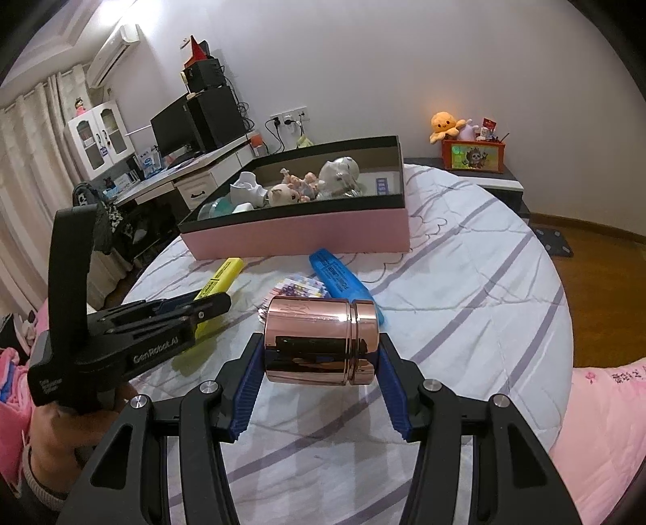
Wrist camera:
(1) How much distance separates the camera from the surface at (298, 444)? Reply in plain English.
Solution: It's roughly 12.2 cm from the lens.
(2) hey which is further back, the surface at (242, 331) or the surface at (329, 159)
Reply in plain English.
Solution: My answer is the surface at (329, 159).
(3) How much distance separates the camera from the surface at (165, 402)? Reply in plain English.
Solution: Maybe 6.7 cm.
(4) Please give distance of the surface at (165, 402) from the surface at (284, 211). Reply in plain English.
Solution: Around 19.4 cm.
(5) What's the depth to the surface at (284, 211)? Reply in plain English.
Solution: 22.9 cm.
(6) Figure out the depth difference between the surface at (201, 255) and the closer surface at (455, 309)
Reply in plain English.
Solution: The surface at (201, 255) is 14.5 cm farther back.
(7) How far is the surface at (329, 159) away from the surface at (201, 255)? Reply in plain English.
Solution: 26.3 cm or so.
